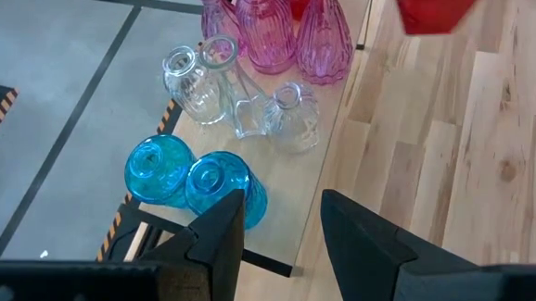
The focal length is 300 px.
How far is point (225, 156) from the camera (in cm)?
25.7
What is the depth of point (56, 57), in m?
1.993
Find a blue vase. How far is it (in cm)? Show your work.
Position in the image: (161, 158)
Endpoints: (153, 203), (165, 135)
Apparent span = √((165 − 153)² + (203 − 135)²) = 69 px
Actual span ≈ 6.5 cm
Depth = focal length × actual span ÷ apparent span = 300 × 6.5 ÷ 69 = 28.3 cm
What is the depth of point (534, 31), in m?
0.493
